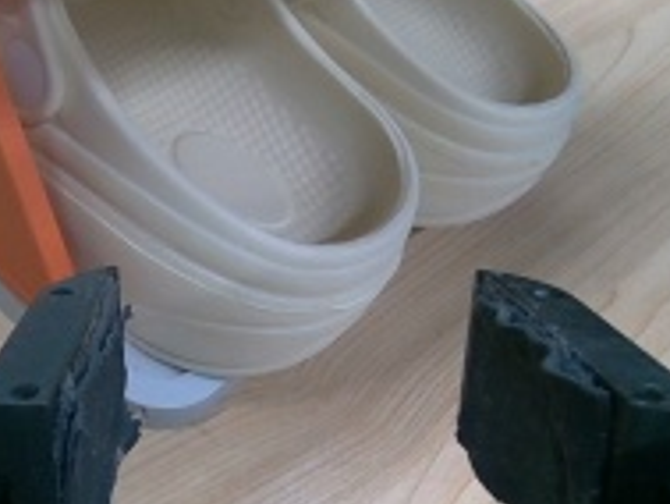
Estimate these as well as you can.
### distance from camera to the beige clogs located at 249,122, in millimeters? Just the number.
230

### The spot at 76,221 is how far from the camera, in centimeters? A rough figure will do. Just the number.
19

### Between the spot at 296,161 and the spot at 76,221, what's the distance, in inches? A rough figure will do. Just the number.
3

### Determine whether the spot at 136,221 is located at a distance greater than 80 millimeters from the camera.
yes

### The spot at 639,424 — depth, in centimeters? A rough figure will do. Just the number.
8

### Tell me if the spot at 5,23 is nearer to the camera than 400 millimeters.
yes

